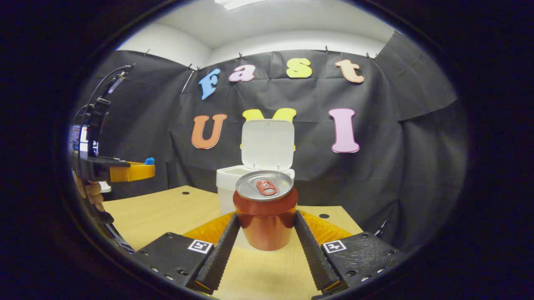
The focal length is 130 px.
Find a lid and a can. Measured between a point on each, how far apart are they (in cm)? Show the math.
Lid: pixel (268, 136), depth ≈ 47.1 cm
Can: pixel (265, 197), depth ≈ 10.2 cm
Gap in the image plane ≈ 11.4 cm
Depth gap = 47.1 - 10.2 = 36.9 cm
Straight-line distance = sqrt(gap in the image plane^2 + depth gap^2) = sqrt(11.4^2 + 36.9^2) = 38.6 cm
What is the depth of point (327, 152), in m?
0.684
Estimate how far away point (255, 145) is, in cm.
48.6
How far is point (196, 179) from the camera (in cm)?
91.8
